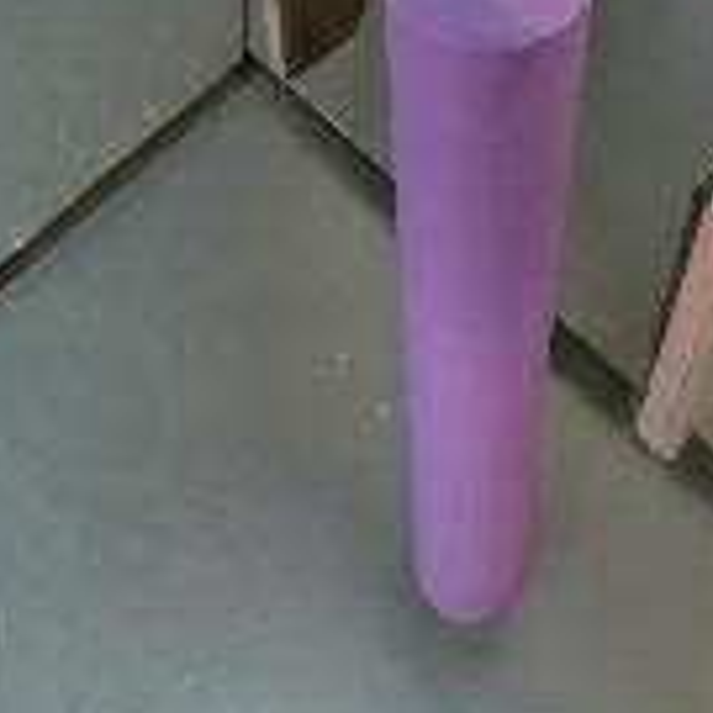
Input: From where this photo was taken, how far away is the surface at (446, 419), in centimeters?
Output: 17.4 cm
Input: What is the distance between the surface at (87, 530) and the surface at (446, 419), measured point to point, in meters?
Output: 0.137 m
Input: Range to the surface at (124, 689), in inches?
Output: 9.3 in
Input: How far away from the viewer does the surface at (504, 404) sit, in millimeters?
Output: 169 mm
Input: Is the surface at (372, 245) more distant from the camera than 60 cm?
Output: nope
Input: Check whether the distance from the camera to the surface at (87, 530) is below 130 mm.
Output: nope
